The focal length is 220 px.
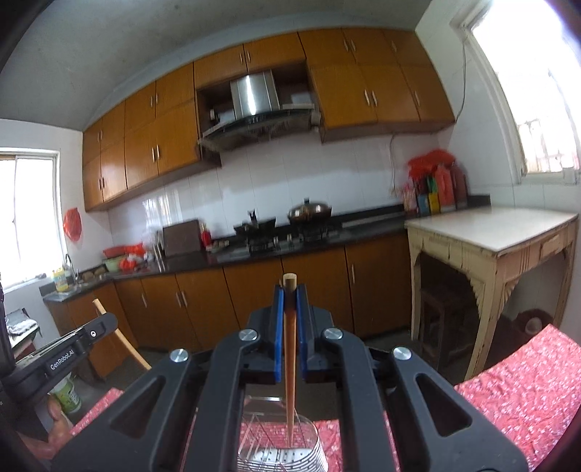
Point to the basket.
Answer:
(283, 450)

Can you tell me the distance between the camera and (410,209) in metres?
1.591

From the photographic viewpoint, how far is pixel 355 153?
1675 millimetres

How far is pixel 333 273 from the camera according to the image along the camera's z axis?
4.139 ft

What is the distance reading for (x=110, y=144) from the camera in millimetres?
1469

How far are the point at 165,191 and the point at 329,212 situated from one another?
60.60 inches

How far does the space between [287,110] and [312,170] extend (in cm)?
57.5

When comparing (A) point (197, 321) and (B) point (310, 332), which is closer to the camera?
(B) point (310, 332)

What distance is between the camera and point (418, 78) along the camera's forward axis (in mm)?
1184

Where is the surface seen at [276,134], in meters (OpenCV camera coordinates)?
(-0.102, -0.795, 1.605)

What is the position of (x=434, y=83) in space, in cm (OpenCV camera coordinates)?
(115.5, -122.4, 117.2)

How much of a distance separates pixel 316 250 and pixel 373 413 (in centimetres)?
121.5

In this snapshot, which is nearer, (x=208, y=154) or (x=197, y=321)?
(x=197, y=321)

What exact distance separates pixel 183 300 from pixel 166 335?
431mm

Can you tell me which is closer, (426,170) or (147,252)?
(426,170)

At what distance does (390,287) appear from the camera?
4.088 ft

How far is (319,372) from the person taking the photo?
66mm

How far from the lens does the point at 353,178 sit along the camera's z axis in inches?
67.05
